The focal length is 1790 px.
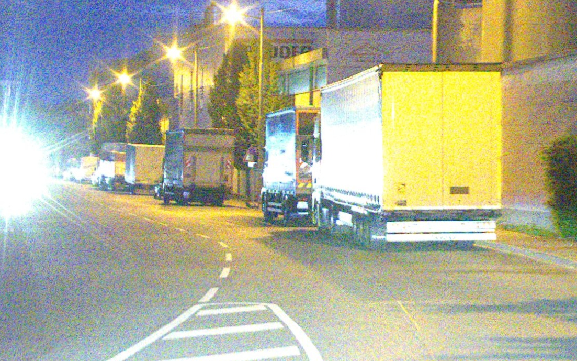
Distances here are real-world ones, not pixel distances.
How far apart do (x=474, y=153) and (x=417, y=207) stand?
66.0 inches

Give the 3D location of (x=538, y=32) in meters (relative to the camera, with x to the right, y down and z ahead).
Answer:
(8.10, -4.78, 58.05)

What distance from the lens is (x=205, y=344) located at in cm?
1679

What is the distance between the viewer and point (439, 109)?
124ft

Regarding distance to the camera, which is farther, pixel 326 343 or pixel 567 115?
pixel 567 115

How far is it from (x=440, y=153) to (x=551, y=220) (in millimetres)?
10010

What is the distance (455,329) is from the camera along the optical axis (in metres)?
18.2

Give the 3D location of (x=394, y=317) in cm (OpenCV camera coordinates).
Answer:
(119, 152, 2009)

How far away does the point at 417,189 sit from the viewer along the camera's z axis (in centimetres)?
3758

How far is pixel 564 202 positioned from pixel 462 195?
5.05m

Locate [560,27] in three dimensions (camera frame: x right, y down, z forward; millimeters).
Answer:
(8771, -4899, 57664)

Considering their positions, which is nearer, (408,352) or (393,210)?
(408,352)

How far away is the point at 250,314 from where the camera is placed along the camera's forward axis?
20.4m

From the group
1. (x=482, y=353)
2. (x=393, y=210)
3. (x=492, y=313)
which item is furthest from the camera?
(x=393, y=210)

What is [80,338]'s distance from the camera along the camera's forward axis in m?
17.3

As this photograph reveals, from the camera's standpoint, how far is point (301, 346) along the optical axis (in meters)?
16.7

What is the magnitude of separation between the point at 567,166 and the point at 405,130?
18.4 ft

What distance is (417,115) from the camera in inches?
1481

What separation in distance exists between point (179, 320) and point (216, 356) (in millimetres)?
3939

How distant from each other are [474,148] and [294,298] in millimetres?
15414

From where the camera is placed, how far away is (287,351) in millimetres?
16149

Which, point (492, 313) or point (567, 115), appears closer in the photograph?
point (492, 313)

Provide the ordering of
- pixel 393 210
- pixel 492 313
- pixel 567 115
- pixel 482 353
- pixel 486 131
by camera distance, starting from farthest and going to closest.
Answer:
pixel 567 115, pixel 393 210, pixel 486 131, pixel 492 313, pixel 482 353
